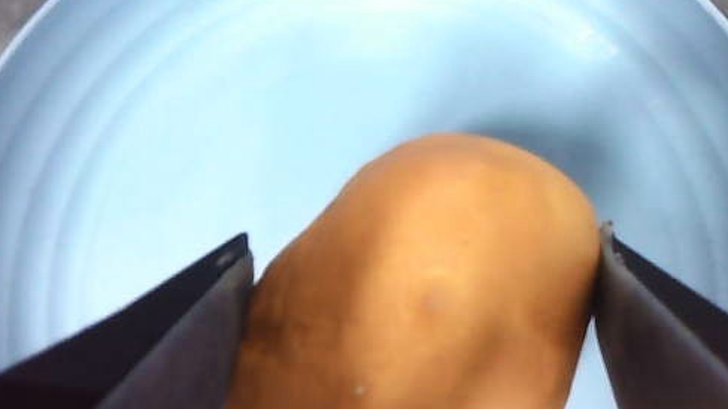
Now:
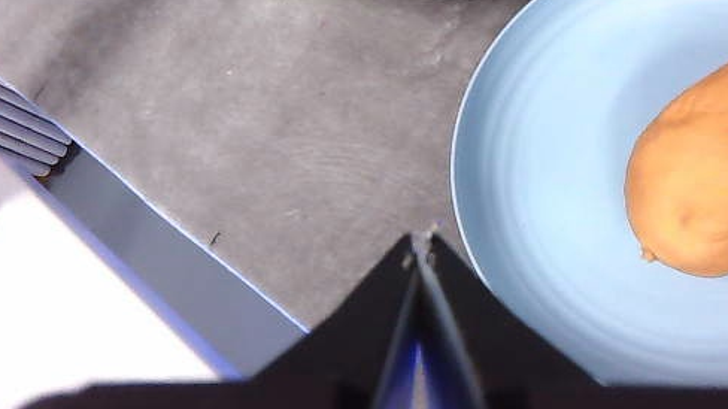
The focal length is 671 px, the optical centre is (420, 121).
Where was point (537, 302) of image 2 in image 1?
out of view
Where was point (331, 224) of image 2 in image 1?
out of view
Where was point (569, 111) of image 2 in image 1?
[162, 197]
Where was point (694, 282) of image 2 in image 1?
out of view
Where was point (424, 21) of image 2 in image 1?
out of view
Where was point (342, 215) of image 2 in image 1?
out of view
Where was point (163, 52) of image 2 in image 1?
out of view
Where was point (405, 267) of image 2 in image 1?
on the gripper
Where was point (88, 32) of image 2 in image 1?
out of view
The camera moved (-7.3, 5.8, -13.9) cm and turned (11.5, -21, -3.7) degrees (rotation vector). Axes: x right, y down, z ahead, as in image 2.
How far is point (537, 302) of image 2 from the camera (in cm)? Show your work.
Match in image 1: out of view, so can't triangulate
Estimated depth ~ 28.4 cm
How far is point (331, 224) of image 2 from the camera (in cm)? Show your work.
Match in image 1: out of view, so can't triangulate
Estimated depth ~ 35.1 cm
